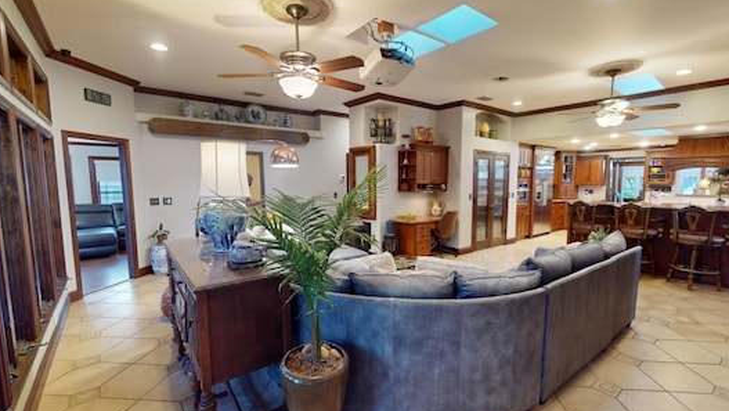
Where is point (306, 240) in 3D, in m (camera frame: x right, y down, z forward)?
(-0.27, 0.17, 1.64)

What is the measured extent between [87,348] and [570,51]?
17.8 feet

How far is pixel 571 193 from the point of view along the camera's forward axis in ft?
30.6

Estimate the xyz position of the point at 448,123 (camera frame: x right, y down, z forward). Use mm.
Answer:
(1590, -1520, 6321)

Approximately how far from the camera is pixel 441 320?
1809 millimetres

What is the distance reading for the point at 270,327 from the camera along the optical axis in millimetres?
1920

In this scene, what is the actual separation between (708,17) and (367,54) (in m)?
3.01

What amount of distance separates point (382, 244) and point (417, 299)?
4159 mm

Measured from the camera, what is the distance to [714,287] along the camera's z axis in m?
4.31

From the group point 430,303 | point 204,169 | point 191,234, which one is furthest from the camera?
point 191,234

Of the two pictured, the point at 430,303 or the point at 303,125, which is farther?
the point at 303,125

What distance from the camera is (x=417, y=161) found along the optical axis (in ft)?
19.5

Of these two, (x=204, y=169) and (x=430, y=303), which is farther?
(x=204, y=169)

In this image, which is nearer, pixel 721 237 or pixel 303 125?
pixel 721 237

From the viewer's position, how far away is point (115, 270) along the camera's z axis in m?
5.43

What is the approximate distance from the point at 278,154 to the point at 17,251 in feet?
9.30

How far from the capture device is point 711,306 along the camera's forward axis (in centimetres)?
369

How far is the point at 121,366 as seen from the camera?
2.72m

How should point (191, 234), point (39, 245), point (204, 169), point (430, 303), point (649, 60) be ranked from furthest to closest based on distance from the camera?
point (191, 234), point (649, 60), point (39, 245), point (204, 169), point (430, 303)

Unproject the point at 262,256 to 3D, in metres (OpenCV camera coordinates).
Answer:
(-0.59, 0.30, 2.02)

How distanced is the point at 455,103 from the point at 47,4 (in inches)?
207

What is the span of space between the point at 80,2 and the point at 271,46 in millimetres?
1487

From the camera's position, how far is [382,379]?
6.14 ft
